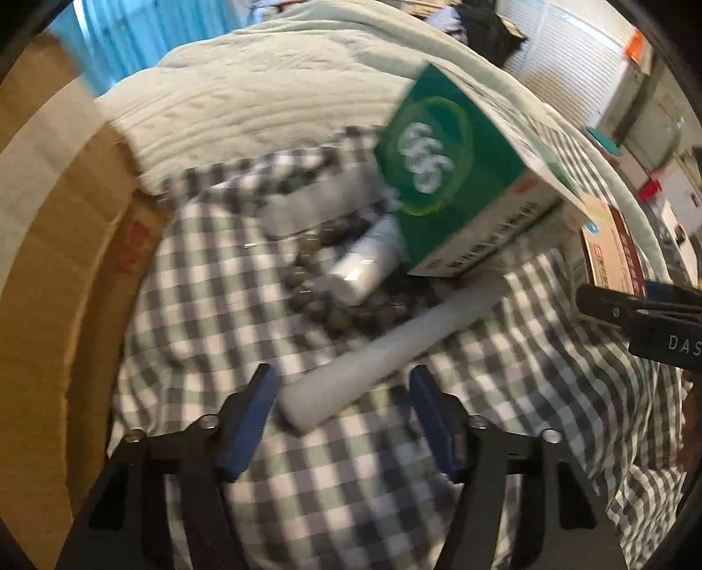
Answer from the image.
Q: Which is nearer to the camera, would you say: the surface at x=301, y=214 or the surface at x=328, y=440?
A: surface at x=328, y=440
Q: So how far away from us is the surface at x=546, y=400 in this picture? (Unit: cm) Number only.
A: 11.6
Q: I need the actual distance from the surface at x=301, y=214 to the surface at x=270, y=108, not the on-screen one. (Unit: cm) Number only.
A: 10.2
